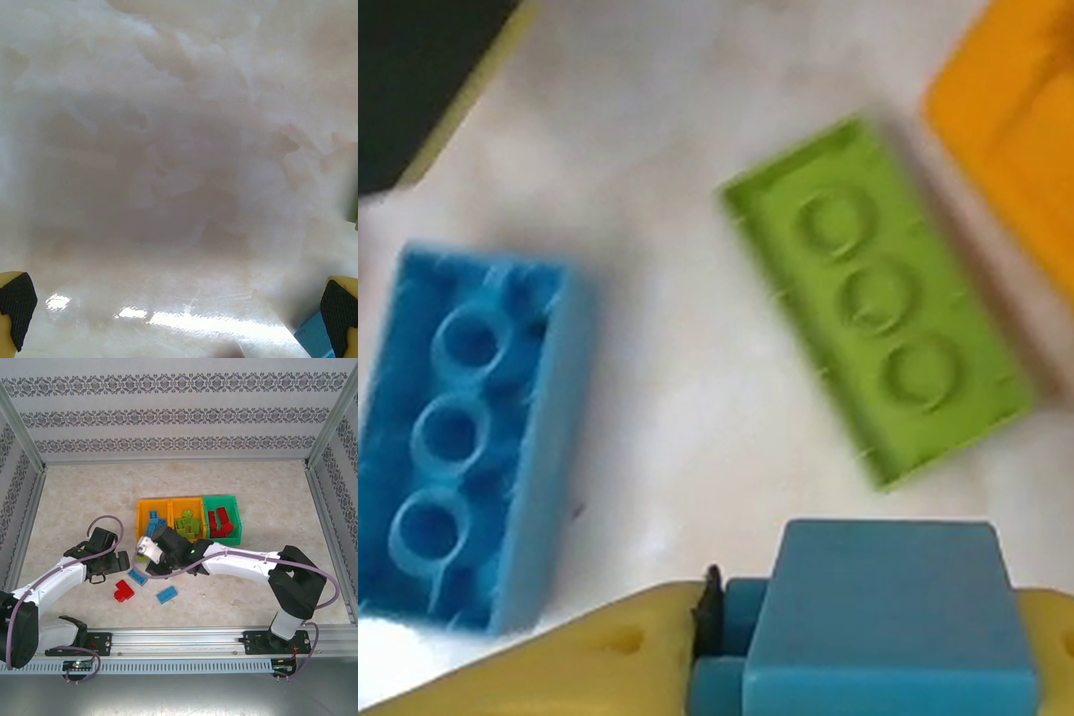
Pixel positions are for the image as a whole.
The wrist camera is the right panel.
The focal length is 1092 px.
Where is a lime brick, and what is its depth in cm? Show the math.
Position in the image: (881, 294)
Opposite edges: (800, 144), (968, 445)
Span in pixels = √((968 − 800)² + (445 − 144)²) = 345 px
True span ≈ 6.4 cm
Distance = focal length × true span / span in pixels = 1092 × 6.4 / 345 = 20.3 cm
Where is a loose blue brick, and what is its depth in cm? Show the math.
Position in the image: (456, 435)
Opposite edges: (425, 627), (514, 256)
Span in pixels = √((514 − 425)² + (627 − 256)²) = 382 px
True span ≈ 6.3 cm
Distance = focal length × true span / span in pixels = 1092 × 6.3 / 382 = 18.0 cm
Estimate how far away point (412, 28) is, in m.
0.133
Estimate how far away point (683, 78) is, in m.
0.224
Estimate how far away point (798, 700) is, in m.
0.069
